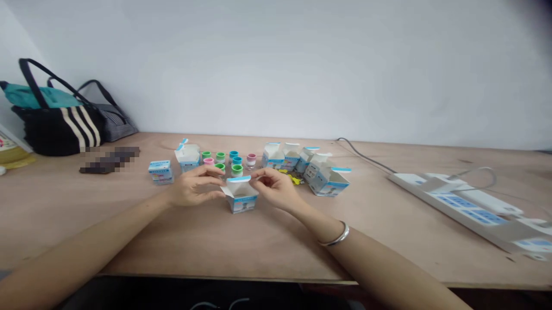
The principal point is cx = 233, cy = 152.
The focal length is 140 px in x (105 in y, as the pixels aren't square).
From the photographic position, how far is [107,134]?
0.532 metres

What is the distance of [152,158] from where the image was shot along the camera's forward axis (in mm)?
520

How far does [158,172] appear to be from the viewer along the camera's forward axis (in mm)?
324

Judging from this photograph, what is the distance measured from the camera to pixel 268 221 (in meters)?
0.271

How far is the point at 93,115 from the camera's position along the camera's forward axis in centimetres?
47.7

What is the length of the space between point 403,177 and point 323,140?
32.6 cm

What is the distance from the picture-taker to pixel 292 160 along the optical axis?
0.401 metres

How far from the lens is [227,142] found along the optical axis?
0.564 m

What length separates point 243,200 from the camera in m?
0.258

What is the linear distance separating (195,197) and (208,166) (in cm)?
7.3

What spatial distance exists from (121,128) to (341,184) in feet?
2.532

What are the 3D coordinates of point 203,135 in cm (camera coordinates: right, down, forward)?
(-12.7, -9.2, 57.7)

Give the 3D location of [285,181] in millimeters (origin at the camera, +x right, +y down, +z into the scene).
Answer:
(88, 68, 236)

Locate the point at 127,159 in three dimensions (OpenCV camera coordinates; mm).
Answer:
(-379, 35, 491)

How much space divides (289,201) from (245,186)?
10.9 centimetres

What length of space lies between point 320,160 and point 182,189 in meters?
0.347

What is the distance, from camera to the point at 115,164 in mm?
466
